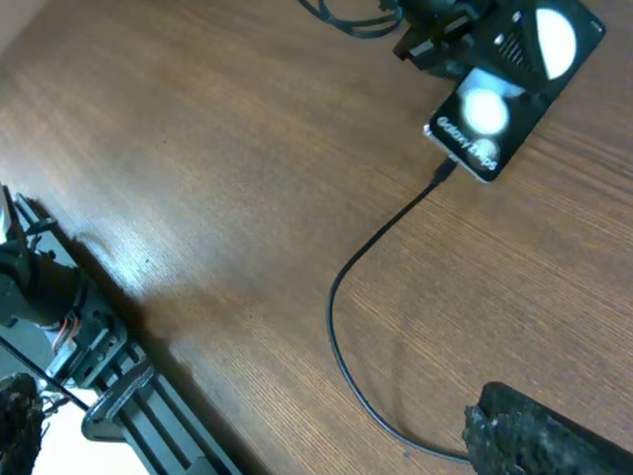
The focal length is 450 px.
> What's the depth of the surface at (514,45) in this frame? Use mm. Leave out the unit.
349
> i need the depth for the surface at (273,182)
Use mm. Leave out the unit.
448
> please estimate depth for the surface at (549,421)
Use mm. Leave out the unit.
78
